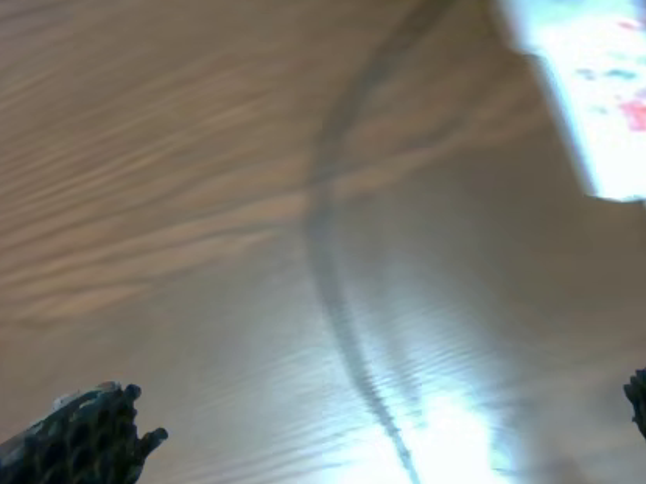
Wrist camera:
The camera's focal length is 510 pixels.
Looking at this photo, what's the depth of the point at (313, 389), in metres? 0.363 m
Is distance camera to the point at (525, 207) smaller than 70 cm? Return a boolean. true
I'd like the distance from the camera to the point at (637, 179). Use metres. 0.291 m
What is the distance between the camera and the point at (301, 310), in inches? 14.0 in
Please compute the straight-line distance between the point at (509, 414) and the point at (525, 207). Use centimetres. 14.5 cm
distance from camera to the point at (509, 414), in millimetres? 345 mm
